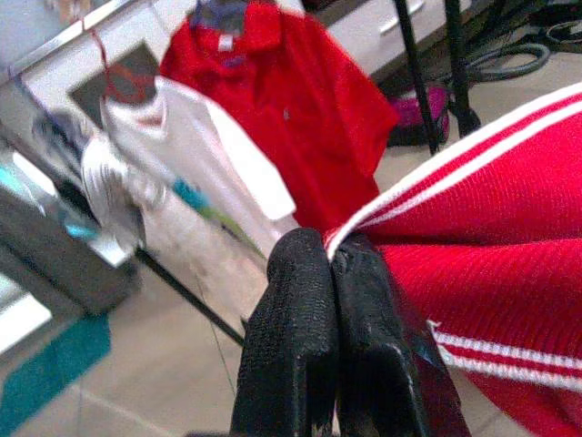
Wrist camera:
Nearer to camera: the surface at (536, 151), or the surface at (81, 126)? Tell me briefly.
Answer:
Should be the surface at (536, 151).
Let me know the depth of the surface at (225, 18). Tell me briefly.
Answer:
Approximately 53.0 cm.
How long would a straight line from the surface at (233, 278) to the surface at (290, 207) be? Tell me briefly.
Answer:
About 15.1 cm.
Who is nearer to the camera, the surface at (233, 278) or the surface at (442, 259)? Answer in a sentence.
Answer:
The surface at (442, 259) is in front.
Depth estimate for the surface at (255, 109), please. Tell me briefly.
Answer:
Depth: 58.9 cm.
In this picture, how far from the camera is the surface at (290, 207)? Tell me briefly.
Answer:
Approximately 56.7 cm.
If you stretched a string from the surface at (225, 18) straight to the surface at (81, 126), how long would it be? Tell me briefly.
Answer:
roughly 26.8 cm
